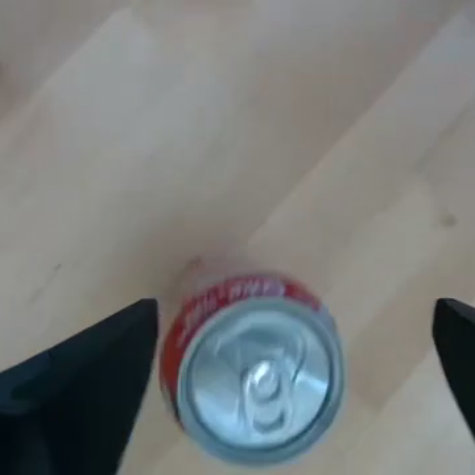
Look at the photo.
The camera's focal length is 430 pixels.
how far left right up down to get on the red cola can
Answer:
0.010 m to the left and 0.032 m down should do it.
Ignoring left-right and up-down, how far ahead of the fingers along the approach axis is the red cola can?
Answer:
0.022 m in the pointing direction.
